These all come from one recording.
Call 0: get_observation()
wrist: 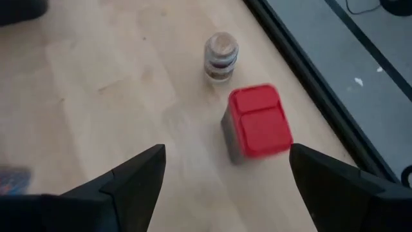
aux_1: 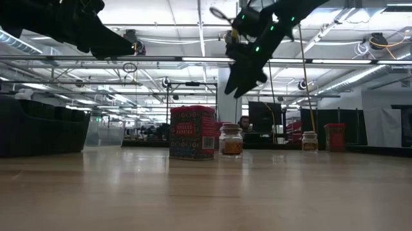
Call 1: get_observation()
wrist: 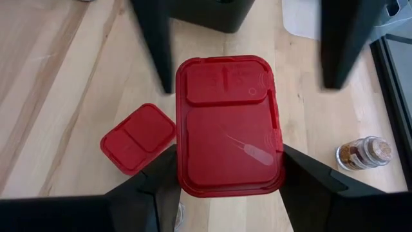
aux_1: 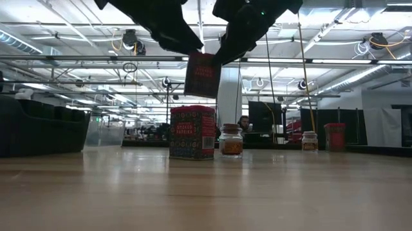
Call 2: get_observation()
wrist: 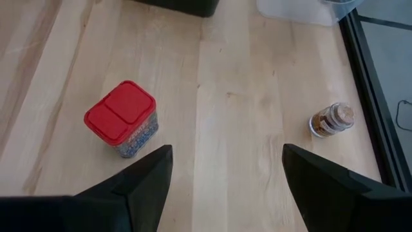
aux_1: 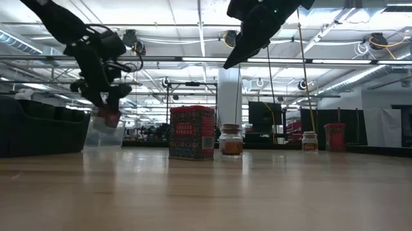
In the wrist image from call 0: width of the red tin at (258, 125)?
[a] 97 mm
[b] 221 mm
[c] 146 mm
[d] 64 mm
d
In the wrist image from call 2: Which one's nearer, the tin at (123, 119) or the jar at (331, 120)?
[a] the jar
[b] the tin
b
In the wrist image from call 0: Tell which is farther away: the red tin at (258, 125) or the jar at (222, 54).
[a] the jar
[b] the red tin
a
